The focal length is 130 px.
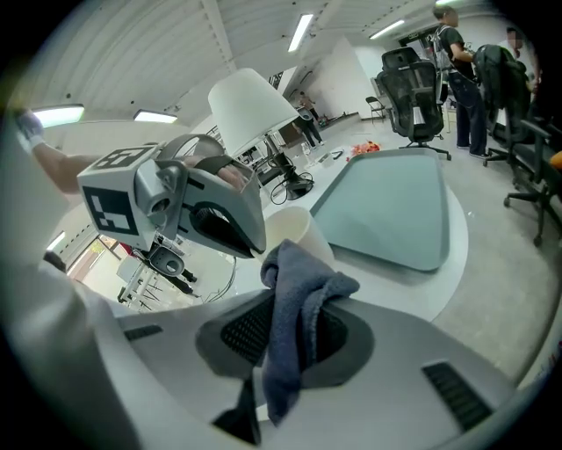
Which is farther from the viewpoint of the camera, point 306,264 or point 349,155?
point 349,155

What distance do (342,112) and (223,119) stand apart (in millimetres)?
5336

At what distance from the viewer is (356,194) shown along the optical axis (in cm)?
26.1

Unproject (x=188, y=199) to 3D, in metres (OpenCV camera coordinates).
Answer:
(-0.089, -0.023, 0.105)

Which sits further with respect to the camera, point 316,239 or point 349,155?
point 349,155

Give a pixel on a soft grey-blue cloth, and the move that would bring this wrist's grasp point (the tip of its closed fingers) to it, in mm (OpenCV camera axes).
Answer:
(302, 272), offset (19, -18, -17)

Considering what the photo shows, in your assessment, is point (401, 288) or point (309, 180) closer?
point (401, 288)

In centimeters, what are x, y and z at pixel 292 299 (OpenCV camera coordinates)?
(0.5, 4.9, 7.9)

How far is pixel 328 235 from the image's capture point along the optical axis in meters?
0.223

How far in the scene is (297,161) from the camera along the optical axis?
10.529ft

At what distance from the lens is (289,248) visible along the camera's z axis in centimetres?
11.2

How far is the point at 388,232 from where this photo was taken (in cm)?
16.3

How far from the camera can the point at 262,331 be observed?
3.06 inches

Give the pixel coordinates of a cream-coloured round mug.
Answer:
(299,228)

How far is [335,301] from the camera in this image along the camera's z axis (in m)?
0.073

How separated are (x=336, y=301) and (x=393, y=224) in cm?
16.6

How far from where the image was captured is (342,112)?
356.7 cm

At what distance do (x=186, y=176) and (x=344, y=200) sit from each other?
0.273 metres

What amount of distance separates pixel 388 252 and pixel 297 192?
292 millimetres
